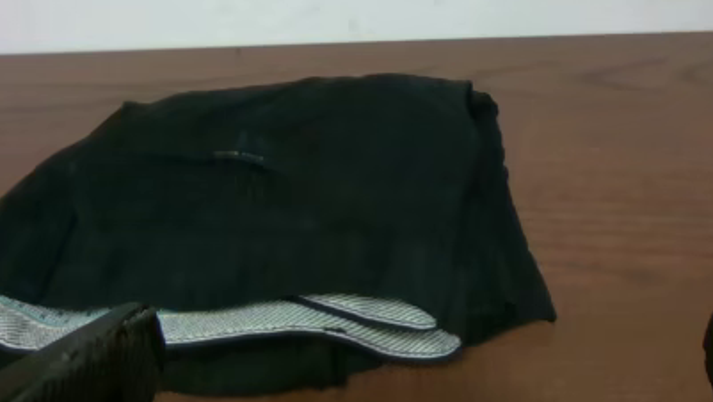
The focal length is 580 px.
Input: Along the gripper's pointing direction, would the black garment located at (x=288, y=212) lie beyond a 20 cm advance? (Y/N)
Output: N.
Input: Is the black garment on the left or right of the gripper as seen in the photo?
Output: Left.
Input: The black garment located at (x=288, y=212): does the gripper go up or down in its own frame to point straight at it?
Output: Down.
